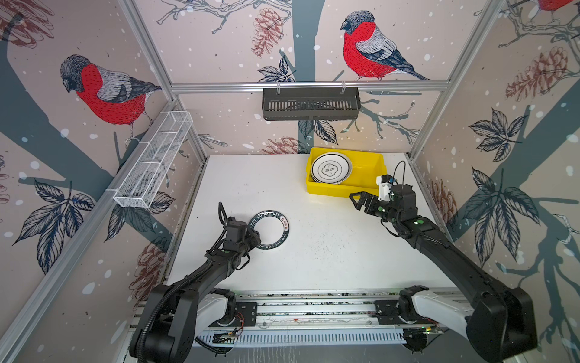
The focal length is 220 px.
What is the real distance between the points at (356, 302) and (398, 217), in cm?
37.0
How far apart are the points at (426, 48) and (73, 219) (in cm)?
128.3
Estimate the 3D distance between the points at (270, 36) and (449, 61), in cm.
73.2
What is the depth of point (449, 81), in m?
0.948
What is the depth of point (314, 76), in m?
0.972
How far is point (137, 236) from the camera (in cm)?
78.3
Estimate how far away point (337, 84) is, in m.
0.963
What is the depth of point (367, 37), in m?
0.856
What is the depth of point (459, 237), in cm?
92.4
